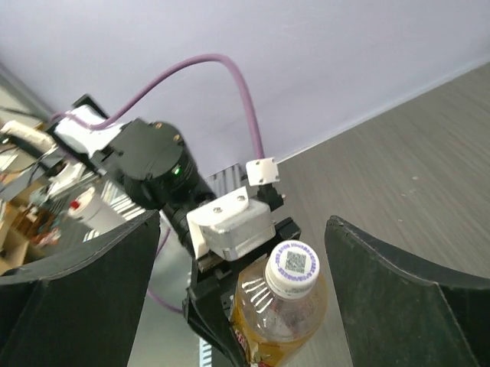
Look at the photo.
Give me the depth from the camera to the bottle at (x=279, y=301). 7.2 in
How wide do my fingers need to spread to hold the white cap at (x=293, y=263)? 1.1 in
